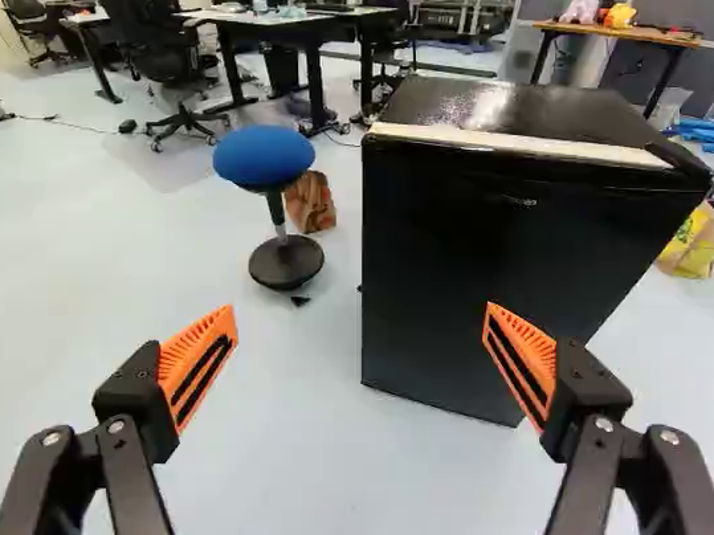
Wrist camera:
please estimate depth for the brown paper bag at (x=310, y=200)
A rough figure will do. 143 cm
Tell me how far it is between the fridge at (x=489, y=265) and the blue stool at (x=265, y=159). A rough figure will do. 66 cm
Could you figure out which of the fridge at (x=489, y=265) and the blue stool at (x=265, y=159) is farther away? the blue stool
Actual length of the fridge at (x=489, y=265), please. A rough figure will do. 93 cm
